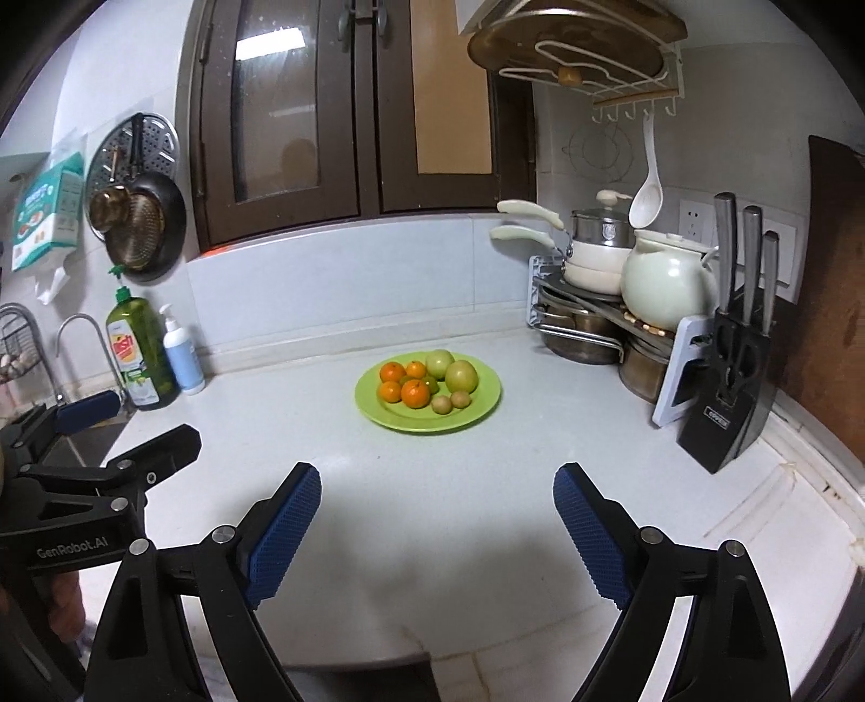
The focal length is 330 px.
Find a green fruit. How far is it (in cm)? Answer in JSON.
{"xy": [460, 376], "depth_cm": 49.5}
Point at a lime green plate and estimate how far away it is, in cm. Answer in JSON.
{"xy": [394, 415], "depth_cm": 46.0}
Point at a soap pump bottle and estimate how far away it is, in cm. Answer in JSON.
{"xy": [178, 344], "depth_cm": 49.4}
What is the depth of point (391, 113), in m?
0.534
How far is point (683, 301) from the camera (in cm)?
34.5
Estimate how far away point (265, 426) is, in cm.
46.1
